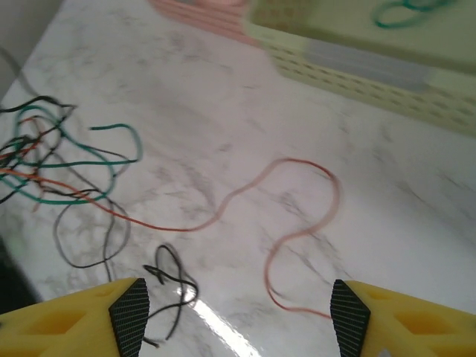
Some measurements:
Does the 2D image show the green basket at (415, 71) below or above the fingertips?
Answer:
above
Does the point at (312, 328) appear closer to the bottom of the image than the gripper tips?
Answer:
yes
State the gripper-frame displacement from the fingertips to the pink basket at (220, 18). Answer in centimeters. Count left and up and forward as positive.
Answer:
[+2.1, +9.1, +27.1]
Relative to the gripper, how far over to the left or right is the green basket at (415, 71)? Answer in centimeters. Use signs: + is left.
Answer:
-10.2
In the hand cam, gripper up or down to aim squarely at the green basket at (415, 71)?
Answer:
up
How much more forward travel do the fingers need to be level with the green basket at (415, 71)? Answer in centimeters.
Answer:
11.4
